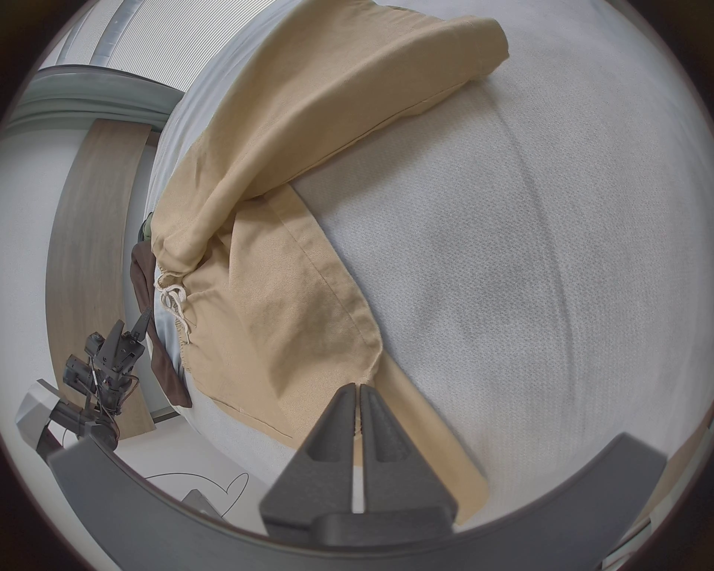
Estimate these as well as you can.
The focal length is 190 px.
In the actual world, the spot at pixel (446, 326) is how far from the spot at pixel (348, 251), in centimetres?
about 7cm
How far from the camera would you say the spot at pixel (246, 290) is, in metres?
about 0.11m
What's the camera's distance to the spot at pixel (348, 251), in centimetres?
about 11cm
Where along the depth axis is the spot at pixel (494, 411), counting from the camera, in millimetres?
about 78mm
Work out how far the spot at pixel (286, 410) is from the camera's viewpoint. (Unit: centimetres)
about 11cm
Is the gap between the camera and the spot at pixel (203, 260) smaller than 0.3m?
yes
